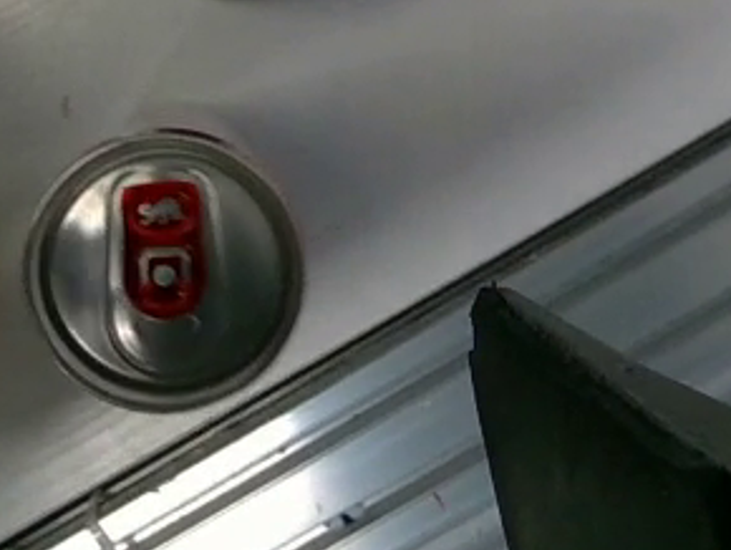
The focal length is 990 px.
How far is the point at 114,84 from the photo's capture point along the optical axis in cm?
29.5

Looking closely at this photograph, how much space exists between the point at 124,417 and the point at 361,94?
128mm

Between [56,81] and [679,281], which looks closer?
[56,81]

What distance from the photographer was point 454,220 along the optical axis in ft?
1.049

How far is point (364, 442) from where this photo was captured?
327 mm

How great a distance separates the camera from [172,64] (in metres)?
0.296

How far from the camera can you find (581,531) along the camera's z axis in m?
0.109

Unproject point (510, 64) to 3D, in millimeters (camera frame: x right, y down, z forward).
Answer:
(45, -66, 312)

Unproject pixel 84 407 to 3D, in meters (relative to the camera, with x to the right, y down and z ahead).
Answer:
(-0.091, 0.043, 0.314)

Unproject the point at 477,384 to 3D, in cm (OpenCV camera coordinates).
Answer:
(1.6, 1.6, 15.2)

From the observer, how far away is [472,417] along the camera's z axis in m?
0.331

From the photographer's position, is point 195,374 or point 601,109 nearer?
point 195,374

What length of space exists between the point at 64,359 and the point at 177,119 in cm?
13.8

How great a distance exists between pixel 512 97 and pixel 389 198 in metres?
0.050

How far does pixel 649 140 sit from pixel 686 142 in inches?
0.48

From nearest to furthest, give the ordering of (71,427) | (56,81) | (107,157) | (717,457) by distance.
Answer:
1. (717,457)
2. (107,157)
3. (56,81)
4. (71,427)

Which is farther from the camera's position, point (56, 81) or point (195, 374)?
point (56, 81)

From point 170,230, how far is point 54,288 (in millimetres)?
24

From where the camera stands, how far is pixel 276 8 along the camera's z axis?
0.976ft

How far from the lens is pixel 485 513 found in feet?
1.110

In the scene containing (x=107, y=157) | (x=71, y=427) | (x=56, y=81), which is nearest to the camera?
(x=107, y=157)

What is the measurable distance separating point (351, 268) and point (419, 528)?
8.9 cm

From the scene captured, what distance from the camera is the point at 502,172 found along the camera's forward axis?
1.046 feet
